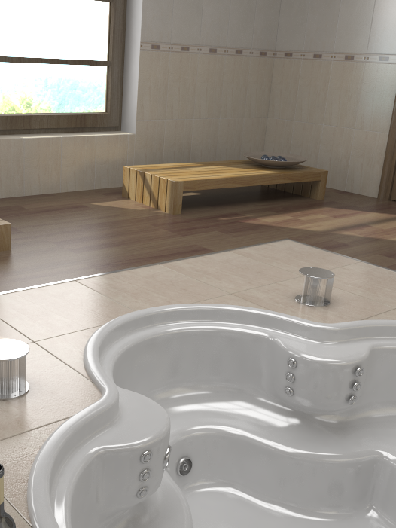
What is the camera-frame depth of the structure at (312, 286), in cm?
289.4
